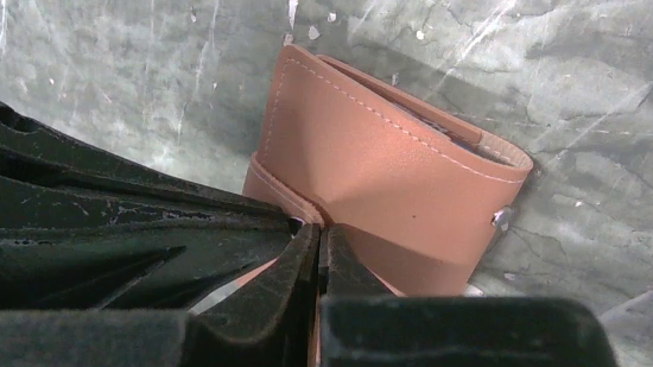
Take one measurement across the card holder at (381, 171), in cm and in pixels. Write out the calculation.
Actual size ≈ 7.8 cm
Opposite edges: (264, 126), (493, 236)
Size in pixels = √((493 - 264)² + (236 - 126)²) = 254 px
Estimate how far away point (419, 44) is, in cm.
12.8
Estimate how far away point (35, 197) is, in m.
0.101
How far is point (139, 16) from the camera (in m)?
0.187
